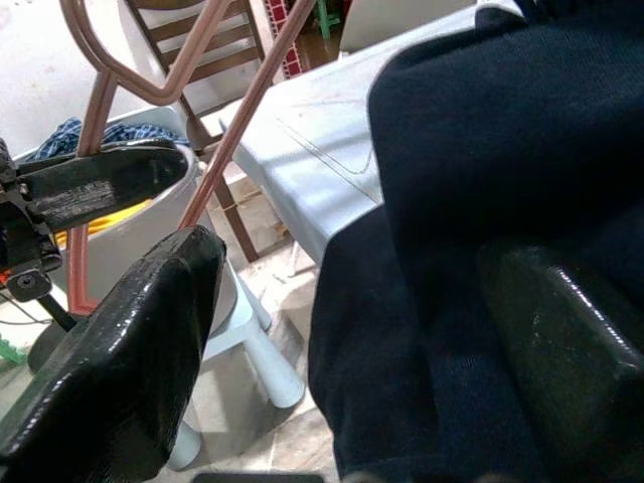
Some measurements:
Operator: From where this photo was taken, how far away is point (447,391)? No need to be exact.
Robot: 91 mm
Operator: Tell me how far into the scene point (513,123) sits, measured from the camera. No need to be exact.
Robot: 94 mm
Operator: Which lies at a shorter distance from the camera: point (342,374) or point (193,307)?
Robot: point (193,307)
